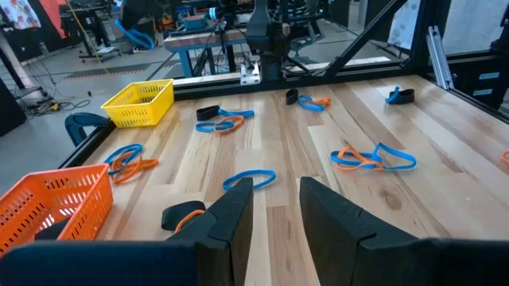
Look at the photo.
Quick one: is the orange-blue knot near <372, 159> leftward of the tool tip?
no
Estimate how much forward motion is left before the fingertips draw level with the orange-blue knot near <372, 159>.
0.246 m
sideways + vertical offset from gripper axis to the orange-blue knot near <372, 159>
right: 0.157 m and down: 0.090 m
